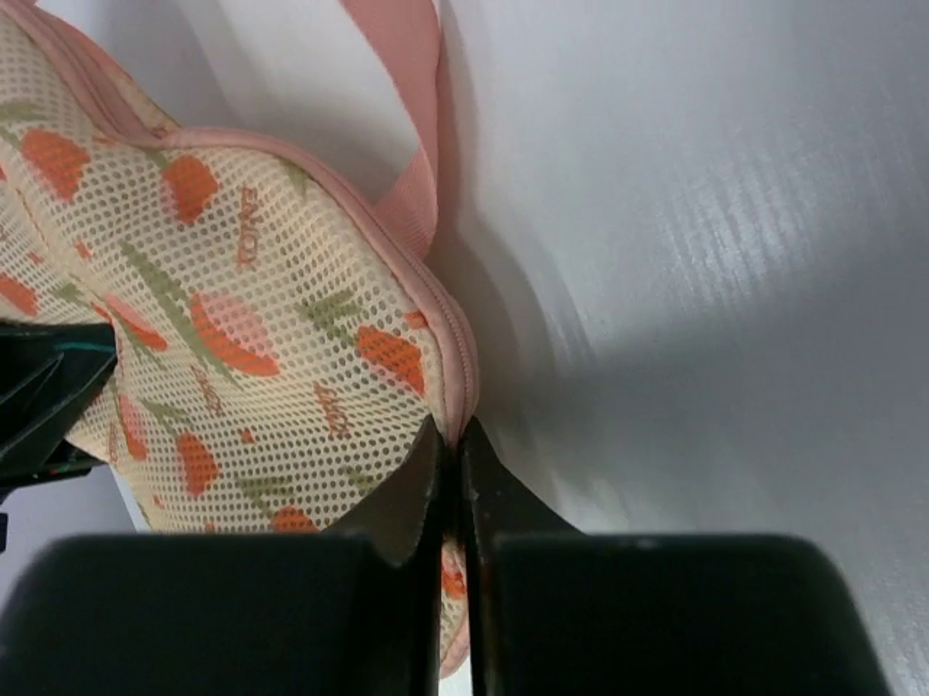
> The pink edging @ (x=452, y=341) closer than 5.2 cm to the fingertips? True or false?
true
